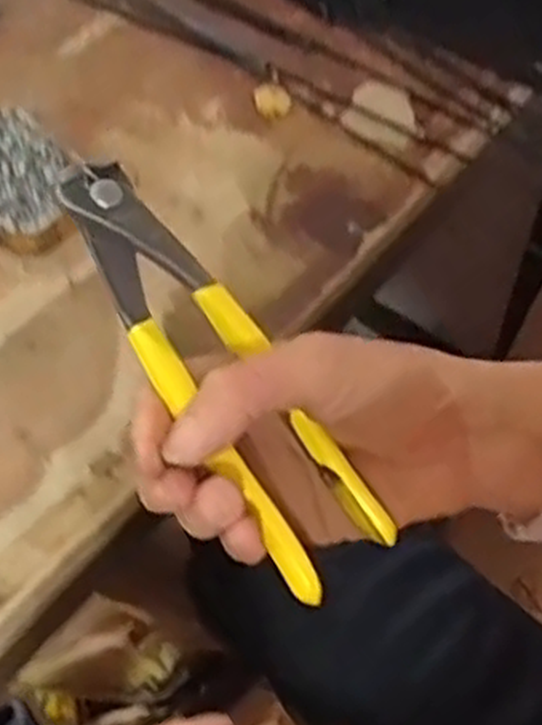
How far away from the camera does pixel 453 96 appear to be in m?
0.549

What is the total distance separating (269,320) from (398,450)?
178 mm

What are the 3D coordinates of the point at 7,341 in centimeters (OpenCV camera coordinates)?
(-13.8, -1.1, 48.1)

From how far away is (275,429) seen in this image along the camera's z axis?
1.113 feet

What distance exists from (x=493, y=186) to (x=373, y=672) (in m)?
0.733

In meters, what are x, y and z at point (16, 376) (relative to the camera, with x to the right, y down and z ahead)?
(-0.130, 0.008, 0.468)

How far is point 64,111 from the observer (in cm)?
56.7

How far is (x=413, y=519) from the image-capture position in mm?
328

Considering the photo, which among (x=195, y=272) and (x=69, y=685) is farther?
(x=69, y=685)

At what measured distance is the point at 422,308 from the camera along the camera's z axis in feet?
3.657

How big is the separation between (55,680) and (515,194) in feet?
2.457

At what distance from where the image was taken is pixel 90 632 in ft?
3.394

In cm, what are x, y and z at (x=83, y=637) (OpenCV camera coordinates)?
(-21.6, 31.7, 103.2)

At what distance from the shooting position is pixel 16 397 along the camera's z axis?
46.1cm

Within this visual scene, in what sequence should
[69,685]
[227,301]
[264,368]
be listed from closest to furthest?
[264,368] → [227,301] → [69,685]

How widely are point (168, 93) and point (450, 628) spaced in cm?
34.5

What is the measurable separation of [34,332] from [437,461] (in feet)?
0.811

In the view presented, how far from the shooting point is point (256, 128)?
1.809 feet

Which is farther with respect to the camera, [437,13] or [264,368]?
[437,13]

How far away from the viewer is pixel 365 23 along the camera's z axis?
1.882 ft

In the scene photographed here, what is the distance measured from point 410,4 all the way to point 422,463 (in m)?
0.356

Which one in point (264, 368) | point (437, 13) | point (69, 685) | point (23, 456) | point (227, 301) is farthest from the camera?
point (69, 685)

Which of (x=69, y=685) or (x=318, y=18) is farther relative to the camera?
(x=69, y=685)
